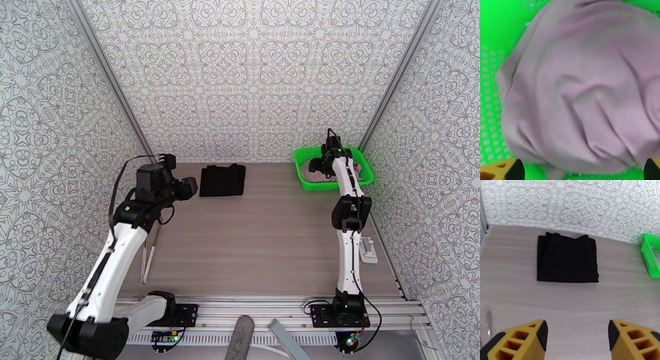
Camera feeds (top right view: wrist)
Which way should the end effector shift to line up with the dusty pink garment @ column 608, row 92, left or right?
Right
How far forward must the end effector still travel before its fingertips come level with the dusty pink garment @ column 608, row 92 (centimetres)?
7.9 cm
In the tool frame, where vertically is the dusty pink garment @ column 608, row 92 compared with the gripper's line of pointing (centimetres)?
Up by 0.5 cm
